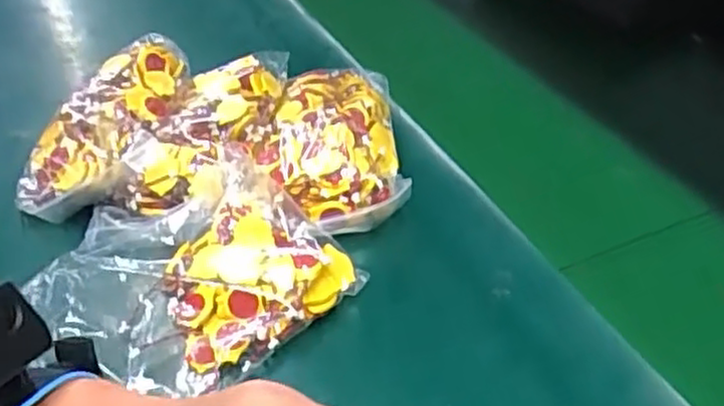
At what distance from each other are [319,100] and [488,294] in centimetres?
17.1

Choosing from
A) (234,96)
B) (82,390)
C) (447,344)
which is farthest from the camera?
(234,96)

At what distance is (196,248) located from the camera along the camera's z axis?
393 millimetres

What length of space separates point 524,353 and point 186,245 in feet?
0.595

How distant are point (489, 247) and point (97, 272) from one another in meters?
0.209

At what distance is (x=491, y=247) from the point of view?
40.7cm

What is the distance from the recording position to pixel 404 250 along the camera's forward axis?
0.420 meters

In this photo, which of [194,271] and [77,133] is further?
[77,133]

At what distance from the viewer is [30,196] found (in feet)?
1.439

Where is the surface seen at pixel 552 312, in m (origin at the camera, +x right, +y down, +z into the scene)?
(0.096, 0.055, 0.377)

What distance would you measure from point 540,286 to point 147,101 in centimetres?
25.6

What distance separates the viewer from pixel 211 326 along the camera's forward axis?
1.221 feet

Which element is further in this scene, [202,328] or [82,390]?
[202,328]

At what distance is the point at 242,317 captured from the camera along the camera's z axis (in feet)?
1.215

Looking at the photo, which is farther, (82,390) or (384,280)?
(384,280)

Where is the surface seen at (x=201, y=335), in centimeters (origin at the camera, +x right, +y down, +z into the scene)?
(-8.0, 6.6, 37.1)

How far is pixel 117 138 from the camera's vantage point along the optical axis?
16.93 inches

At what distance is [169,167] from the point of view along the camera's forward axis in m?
0.428

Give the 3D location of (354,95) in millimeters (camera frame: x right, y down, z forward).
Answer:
(-5, -71, 483)

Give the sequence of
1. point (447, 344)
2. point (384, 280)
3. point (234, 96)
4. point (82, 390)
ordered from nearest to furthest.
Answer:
point (82, 390), point (447, 344), point (384, 280), point (234, 96)

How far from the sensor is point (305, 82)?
0.496m

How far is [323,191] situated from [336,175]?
0.039 feet

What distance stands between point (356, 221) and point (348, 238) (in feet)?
0.038
